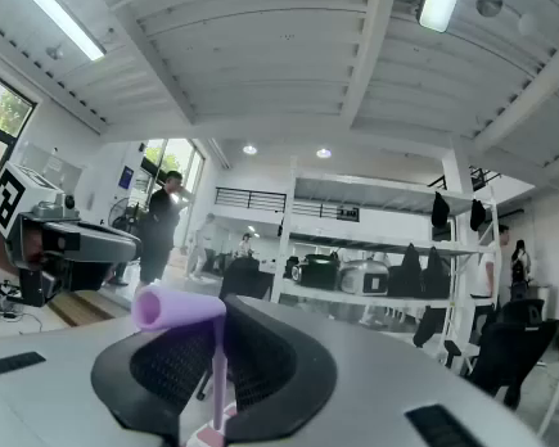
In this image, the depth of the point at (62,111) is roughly 1.39 metres.
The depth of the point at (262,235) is 5.96 metres.
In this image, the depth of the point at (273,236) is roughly 5.93 metres.
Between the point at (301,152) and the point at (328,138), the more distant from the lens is the point at (301,152).
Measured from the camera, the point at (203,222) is 6.04 metres away.
